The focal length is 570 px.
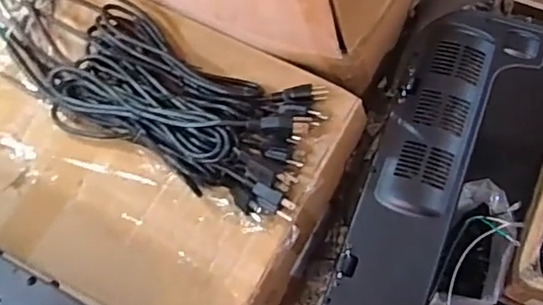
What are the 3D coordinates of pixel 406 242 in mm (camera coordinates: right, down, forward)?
(157, 106, 641)

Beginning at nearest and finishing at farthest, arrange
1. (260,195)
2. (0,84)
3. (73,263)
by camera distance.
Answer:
(260,195) < (73,263) < (0,84)

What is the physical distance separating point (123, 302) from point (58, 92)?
0.860 ft

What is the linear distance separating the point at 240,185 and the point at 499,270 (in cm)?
34.8

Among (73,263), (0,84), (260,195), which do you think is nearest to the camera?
(260,195)

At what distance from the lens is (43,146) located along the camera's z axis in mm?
766

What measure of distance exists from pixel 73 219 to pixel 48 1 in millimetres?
296

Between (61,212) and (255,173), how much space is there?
9.39 inches

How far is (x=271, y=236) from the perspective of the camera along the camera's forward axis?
0.646 m

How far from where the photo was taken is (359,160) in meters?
0.721

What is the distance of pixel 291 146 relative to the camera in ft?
2.202

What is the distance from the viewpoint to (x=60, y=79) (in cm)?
76.6

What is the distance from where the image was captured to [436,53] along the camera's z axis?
68.7 cm

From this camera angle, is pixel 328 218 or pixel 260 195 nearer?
pixel 260 195

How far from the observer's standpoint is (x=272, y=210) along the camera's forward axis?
0.634 m

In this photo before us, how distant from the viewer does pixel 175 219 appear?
2.284 ft

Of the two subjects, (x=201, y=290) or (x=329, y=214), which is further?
(x=329, y=214)

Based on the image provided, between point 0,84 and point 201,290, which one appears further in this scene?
point 0,84

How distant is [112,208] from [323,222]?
0.803 ft

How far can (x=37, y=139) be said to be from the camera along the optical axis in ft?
2.526

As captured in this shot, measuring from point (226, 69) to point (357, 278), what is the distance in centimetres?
30.8

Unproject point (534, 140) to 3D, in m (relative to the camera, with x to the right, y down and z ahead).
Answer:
(0.470, -0.021, 0.942)

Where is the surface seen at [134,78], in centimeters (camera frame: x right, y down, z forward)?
(-15.7, -8.9, 75.2)
